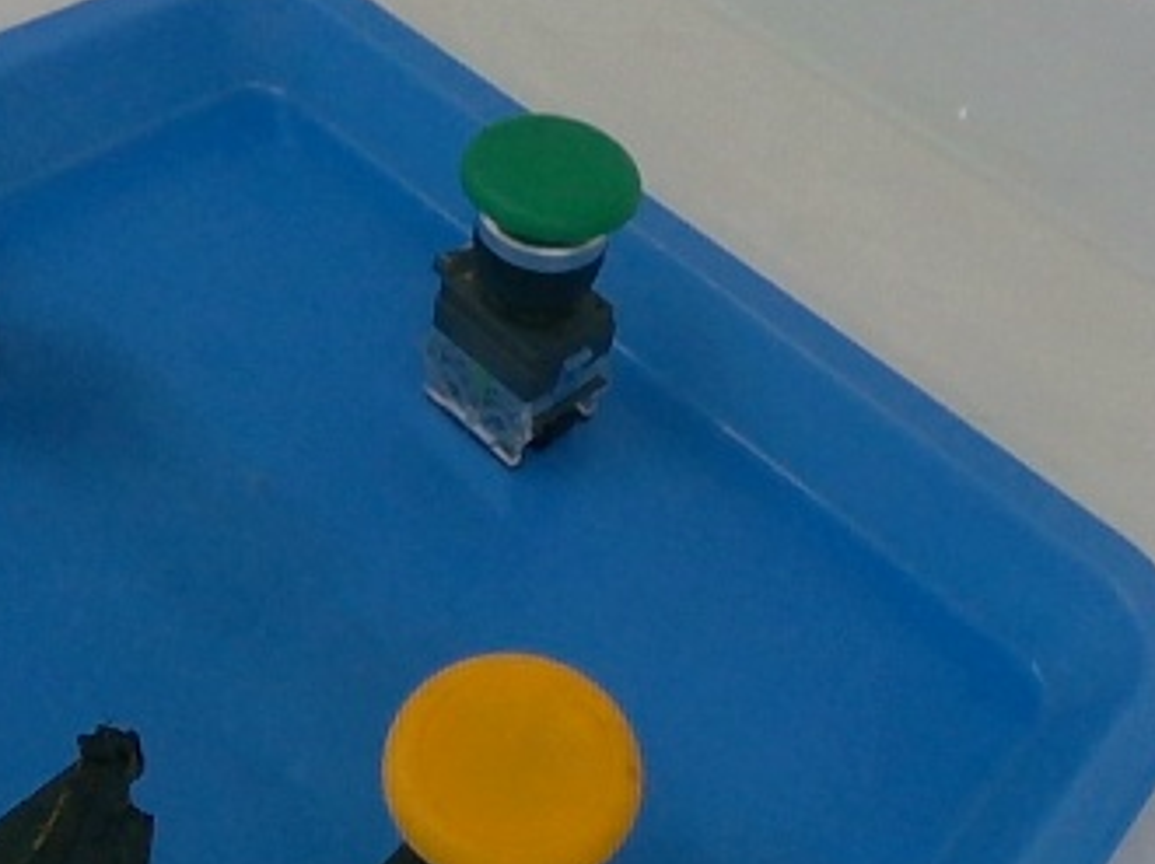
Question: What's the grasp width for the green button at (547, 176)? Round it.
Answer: 4 centimetres

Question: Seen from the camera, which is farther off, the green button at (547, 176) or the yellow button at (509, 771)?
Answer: the green button

